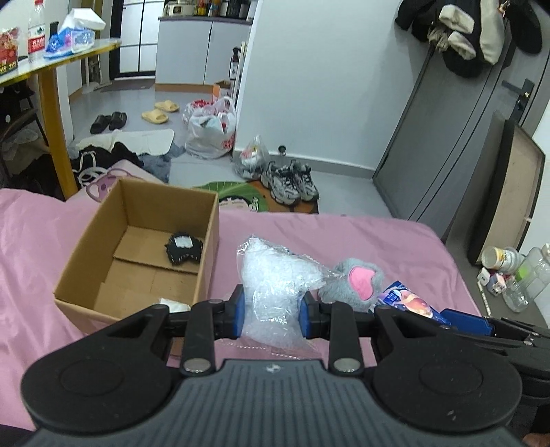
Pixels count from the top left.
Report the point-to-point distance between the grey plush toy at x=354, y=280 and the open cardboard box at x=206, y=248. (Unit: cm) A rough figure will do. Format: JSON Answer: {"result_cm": 19}
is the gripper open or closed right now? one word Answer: Closed
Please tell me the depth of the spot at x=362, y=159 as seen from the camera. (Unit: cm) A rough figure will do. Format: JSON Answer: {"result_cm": 147}
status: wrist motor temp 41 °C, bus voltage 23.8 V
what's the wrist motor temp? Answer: The wrist motor is at 41 °C.
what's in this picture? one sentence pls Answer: A black gripper holds a crumpled clear plastic bag over a pink-covered surface with an open brown box and a grey and pink plush-looking item, with shoes and bags on the floor behind.
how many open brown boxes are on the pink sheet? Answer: Just one
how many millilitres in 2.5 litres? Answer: 2500 mL
